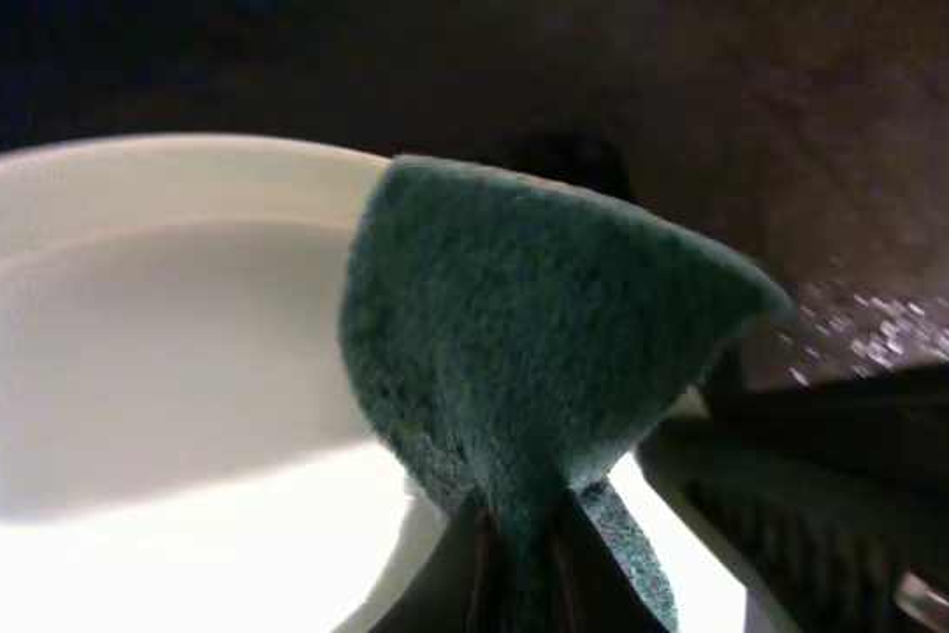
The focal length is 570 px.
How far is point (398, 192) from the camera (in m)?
0.08
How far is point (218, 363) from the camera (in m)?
0.10
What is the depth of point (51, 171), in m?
0.08
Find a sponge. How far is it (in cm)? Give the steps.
Pixel: (517, 334)
Opposite edges: (353, 239), (630, 448)
Size in the image = sqrt((630 - 353)^2 + (448 - 239)^2) = 347 px
Physical size: about 5.0 cm
Depth = focal length * physical size / size in the image = 570 * 5.0 / 347 = 8.2 cm
